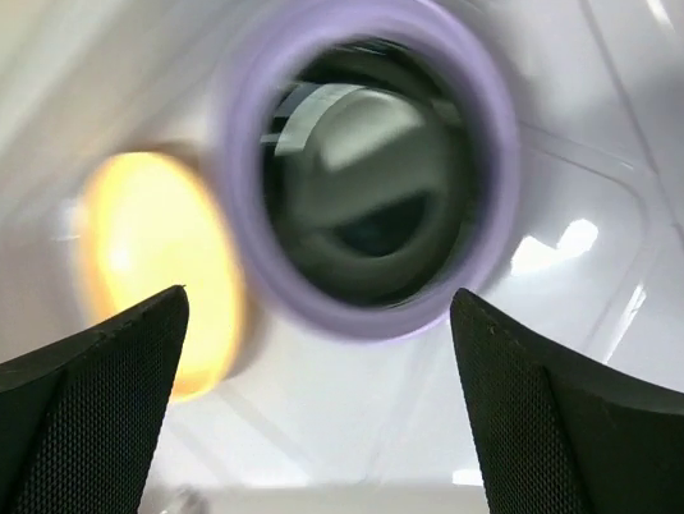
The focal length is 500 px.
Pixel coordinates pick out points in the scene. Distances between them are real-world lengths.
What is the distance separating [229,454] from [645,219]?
1.168ft

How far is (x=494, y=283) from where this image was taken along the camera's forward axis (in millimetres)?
266

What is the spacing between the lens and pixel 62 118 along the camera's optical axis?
1.096ft

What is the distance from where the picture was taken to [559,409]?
0.08m

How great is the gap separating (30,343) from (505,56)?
48.1cm

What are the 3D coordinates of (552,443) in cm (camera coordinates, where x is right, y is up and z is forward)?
(3.3, -2.9, 8.0)

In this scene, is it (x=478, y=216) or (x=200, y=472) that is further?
(x=200, y=472)

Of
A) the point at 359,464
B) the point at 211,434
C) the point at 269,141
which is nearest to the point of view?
the point at 269,141

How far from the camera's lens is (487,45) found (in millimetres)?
244

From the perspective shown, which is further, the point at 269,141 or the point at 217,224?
the point at 217,224

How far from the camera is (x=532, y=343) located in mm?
101

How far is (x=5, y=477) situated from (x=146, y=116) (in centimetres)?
33.7

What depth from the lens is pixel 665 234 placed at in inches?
8.54

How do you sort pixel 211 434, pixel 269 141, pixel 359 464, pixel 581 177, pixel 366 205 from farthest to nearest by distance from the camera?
pixel 211 434
pixel 359 464
pixel 269 141
pixel 366 205
pixel 581 177

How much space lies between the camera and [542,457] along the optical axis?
85 millimetres

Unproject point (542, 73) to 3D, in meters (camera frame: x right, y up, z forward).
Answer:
(0.094, 0.086, 0.232)

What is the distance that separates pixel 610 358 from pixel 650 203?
0.07 meters

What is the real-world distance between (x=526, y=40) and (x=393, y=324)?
0.16 m

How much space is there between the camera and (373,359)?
1.054 feet

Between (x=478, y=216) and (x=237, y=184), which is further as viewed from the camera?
(x=237, y=184)

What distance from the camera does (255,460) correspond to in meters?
0.41

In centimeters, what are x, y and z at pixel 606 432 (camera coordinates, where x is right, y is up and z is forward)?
(3.4, -2.2, 6.4)

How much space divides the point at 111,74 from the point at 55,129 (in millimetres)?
76
